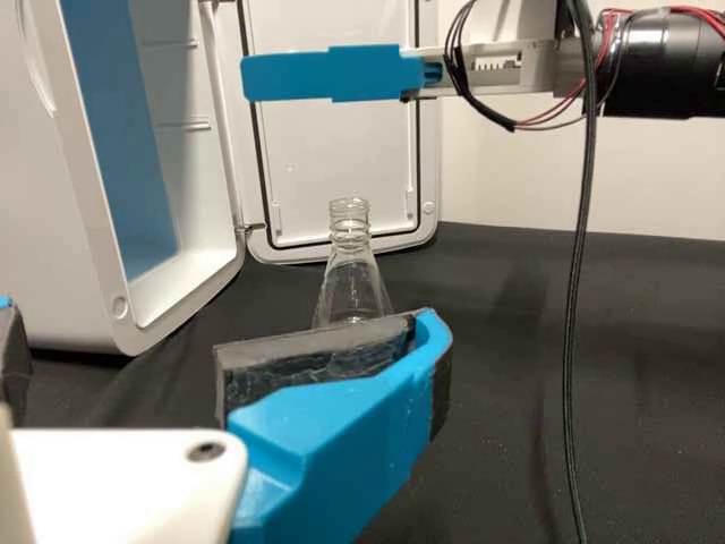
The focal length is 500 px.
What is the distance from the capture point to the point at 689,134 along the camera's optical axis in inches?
25.02

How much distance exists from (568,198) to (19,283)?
65.4cm

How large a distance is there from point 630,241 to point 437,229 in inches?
10.13

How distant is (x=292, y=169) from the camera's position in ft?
2.058

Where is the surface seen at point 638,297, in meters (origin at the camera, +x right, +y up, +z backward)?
(0.284, -0.024, -0.524)

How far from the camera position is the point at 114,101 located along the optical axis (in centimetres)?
53.5

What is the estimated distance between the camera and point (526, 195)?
739mm

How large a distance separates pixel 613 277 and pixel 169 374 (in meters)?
0.476

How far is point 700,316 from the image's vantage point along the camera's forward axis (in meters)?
0.480

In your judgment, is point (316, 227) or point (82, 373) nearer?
point (82, 373)

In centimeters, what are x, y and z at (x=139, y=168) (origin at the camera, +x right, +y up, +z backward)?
(-24.5, 11.7, -56.9)

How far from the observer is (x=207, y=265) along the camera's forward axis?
59.9 centimetres

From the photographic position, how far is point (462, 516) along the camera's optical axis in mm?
284

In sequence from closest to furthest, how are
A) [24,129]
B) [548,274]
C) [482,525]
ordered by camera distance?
[482,525]
[24,129]
[548,274]

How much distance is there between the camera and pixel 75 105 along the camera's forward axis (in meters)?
0.377

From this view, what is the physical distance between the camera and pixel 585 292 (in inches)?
21.34

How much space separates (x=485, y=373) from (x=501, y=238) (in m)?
0.348

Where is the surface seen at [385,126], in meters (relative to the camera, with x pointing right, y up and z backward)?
(0.033, 0.187, -0.643)

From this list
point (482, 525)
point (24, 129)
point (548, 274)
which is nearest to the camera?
point (482, 525)

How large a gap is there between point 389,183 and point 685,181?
0.376 metres

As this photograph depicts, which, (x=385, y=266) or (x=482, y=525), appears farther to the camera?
(x=385, y=266)

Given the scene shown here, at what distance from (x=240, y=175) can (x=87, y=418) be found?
1.065 ft

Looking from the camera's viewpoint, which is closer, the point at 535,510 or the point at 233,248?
the point at 535,510
